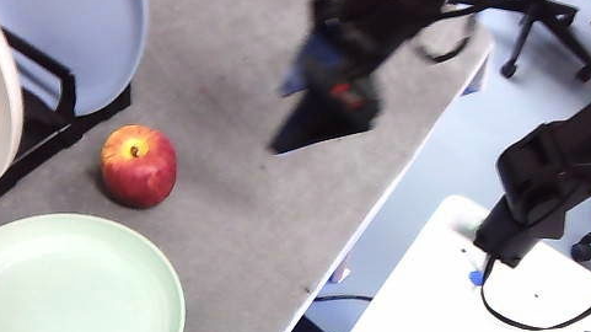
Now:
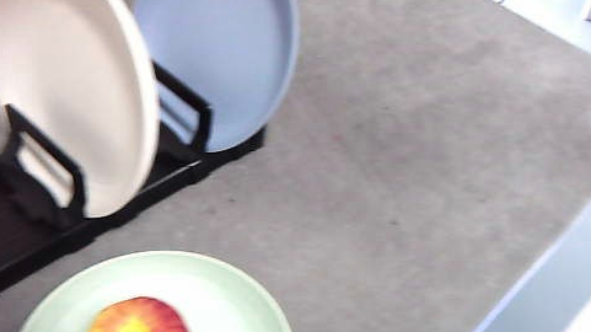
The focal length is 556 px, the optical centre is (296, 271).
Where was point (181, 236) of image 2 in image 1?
[63, 199]
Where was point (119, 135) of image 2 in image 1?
out of view
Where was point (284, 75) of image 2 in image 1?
[141, 38]
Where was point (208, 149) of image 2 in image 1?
[77, 113]
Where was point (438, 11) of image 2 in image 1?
out of view
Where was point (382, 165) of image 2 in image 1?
[247, 114]
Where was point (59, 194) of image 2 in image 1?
out of view
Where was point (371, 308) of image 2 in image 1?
[248, 245]
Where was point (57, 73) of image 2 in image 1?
out of view
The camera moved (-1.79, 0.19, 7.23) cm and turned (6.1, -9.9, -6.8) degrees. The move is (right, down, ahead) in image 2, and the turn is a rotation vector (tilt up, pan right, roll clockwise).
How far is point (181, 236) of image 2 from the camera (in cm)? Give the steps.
In image 1: (63, 199)
Lens distortion: small
Corrected for the turn = (63, 199) rotated by (-6.1, 9.9, 6.8) degrees = (177, 241)
Disparity in y = 241 - 236 = 5 px, too small to triangulate
Depth ≈ 51.7 cm
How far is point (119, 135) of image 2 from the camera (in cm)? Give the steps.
In image 1: out of view, so can't triangulate
Depth ≈ 45.2 cm
